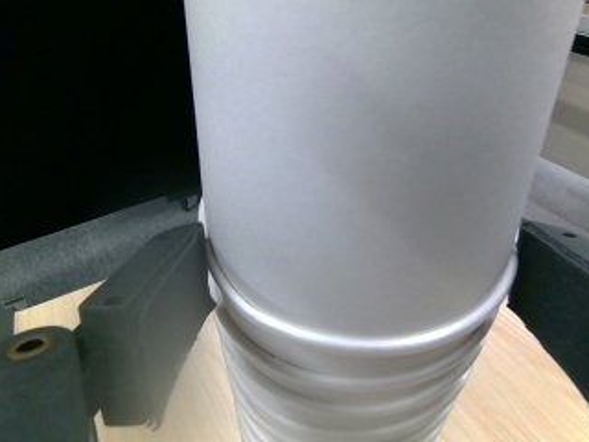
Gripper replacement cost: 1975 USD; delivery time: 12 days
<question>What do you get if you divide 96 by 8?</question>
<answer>It's 12.</answer>
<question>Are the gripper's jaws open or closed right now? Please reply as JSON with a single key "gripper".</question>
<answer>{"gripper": "open"}</answer>
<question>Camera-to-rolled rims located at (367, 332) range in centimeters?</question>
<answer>roughly 7.3 cm</answer>
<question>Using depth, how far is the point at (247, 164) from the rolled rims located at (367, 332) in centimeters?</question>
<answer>roughly 3.7 cm</answer>
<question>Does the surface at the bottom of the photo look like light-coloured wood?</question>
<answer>Yes, it looks like light-coloured wood.</answer>
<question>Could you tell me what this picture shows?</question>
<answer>A stack of pale, upside-down cups stands on a light wooden surface between the two dark jaws of a gripper.</answer>
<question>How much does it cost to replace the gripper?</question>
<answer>Replacing the gripper costs 1975 USD.</answer>
